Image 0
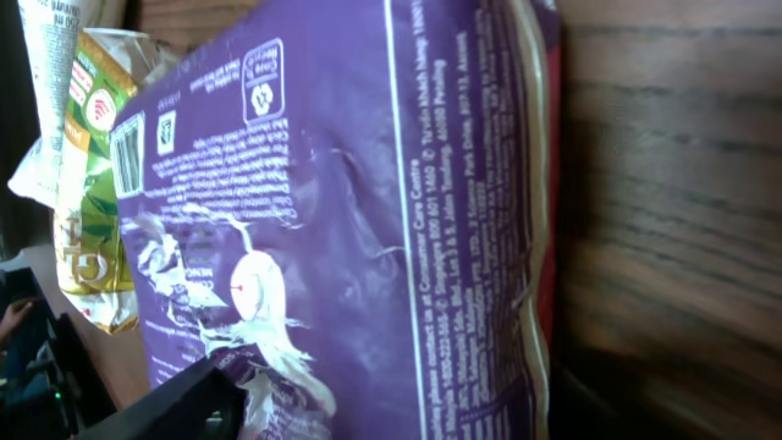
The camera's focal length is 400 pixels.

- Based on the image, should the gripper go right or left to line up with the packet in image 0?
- Left
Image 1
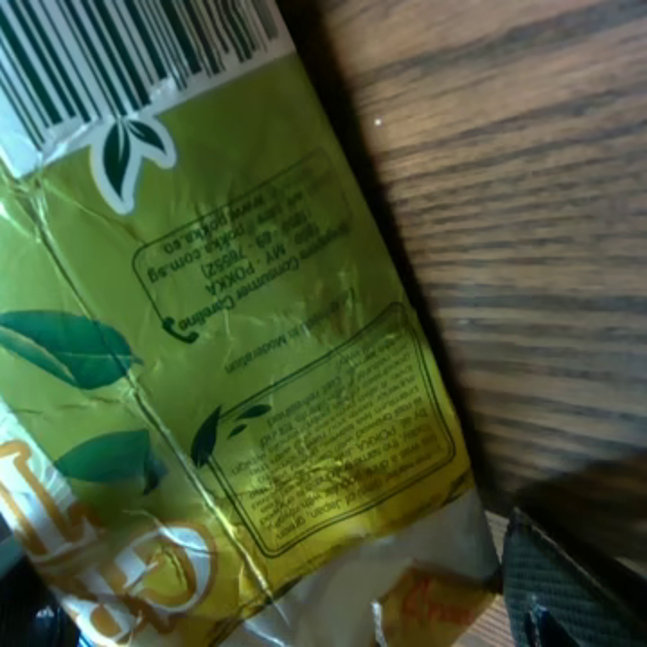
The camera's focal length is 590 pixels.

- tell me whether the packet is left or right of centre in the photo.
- Left
